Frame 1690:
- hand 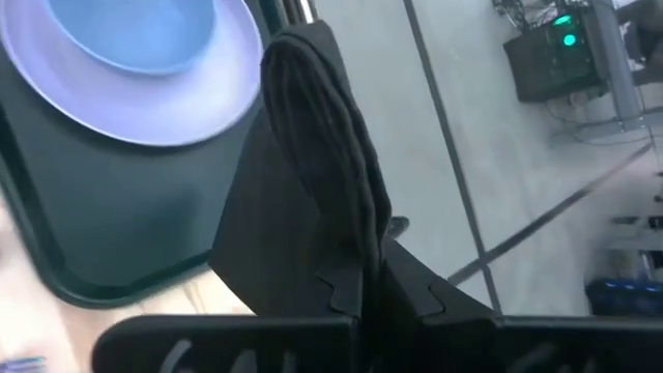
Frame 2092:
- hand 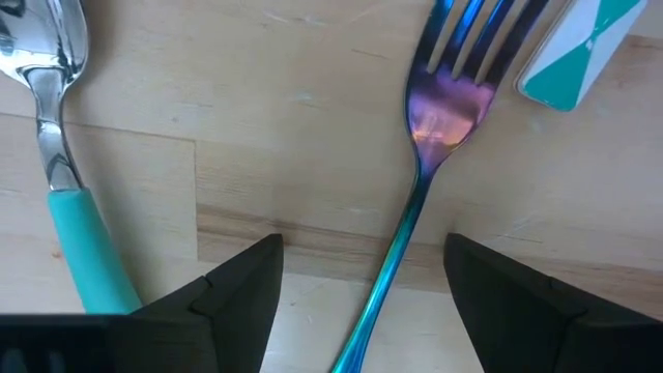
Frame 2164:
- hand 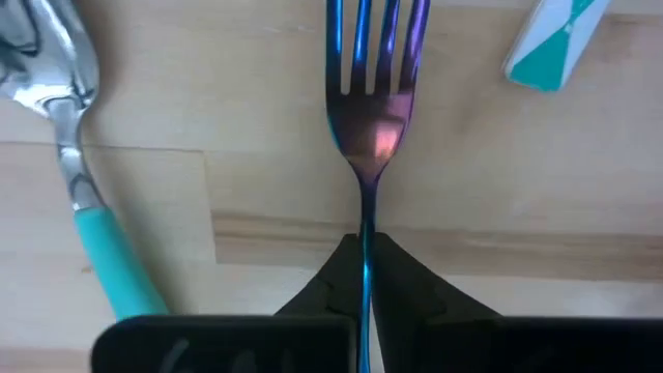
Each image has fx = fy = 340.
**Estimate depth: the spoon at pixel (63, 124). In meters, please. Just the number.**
0.10

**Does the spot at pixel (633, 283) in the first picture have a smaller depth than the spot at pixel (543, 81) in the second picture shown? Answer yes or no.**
No

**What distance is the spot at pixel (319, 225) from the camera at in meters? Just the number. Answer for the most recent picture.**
0.12

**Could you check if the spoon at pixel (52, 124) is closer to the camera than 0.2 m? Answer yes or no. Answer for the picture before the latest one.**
Yes

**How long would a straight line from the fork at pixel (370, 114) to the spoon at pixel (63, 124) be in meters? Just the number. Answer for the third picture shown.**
0.09

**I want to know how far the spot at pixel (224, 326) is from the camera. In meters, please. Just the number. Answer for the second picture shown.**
0.06

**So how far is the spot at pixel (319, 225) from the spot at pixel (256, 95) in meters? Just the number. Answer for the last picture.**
0.05

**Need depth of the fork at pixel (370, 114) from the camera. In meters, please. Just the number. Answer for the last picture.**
0.10

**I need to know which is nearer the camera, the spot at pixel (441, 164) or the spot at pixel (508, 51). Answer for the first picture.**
spot at pixel (441, 164)

